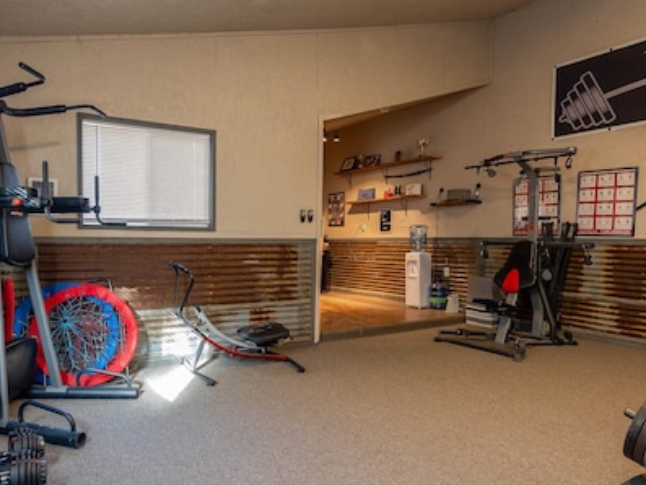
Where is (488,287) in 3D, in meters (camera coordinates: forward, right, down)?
(5.77, 1.86, 0.53)

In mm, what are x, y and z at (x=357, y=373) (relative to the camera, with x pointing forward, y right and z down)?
(4160, 274, 1147)

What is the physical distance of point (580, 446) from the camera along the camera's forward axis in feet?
9.53

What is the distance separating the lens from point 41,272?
3.67 m

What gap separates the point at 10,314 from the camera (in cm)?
320

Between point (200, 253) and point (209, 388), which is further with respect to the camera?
point (200, 253)

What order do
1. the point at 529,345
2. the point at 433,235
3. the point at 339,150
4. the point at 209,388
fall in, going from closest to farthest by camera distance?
the point at 209,388 < the point at 529,345 < the point at 433,235 < the point at 339,150

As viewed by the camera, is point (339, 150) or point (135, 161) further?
point (339, 150)

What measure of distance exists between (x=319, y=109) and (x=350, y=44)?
85 cm

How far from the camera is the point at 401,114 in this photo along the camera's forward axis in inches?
325

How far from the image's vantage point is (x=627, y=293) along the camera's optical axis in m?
5.76

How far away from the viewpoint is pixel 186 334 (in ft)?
14.3

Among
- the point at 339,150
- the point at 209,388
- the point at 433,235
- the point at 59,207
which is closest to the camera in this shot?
the point at 59,207

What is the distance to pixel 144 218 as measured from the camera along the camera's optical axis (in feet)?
13.8

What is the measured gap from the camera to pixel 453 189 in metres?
7.29

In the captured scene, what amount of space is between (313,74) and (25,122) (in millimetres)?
2906

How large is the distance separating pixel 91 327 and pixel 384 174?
19.8 feet

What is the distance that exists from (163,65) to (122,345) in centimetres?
260

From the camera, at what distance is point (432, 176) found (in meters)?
7.73

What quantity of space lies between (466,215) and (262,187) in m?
3.61

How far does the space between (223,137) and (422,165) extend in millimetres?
4144

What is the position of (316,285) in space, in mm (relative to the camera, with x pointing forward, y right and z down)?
(5197, -98, 478)

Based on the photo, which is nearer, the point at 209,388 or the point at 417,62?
the point at 209,388
